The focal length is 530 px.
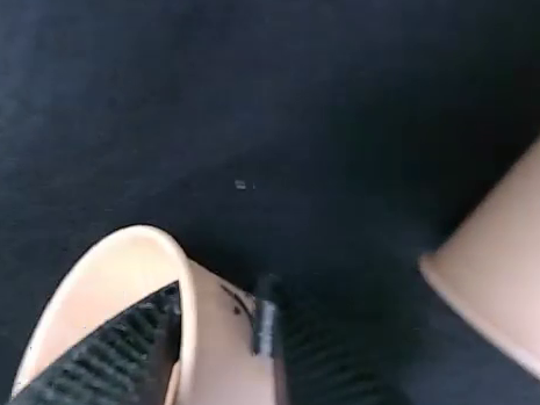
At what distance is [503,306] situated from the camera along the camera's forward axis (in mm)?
115

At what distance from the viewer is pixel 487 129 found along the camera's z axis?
0.150 metres

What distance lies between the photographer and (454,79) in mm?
143

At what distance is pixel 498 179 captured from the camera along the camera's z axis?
15.8 cm

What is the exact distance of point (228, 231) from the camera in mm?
162

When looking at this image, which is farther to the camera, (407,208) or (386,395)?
(407,208)

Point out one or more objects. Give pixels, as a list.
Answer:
- tapered paper cup [101, 288]

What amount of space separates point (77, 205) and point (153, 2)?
6.4 centimetres

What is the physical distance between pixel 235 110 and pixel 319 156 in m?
0.028

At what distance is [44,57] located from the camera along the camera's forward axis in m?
0.133

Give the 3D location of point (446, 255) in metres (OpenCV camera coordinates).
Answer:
(0.045, 0.014, 0.140)

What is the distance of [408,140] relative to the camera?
0.494 ft

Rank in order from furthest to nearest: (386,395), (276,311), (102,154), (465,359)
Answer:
(465,359) → (102,154) → (276,311) → (386,395)

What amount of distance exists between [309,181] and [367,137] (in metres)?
0.020

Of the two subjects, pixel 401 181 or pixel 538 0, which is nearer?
pixel 538 0

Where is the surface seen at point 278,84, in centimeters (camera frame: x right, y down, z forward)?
(0.2, -3.1, 14.0)

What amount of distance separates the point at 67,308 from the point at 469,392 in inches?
5.78

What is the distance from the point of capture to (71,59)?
13.4 cm
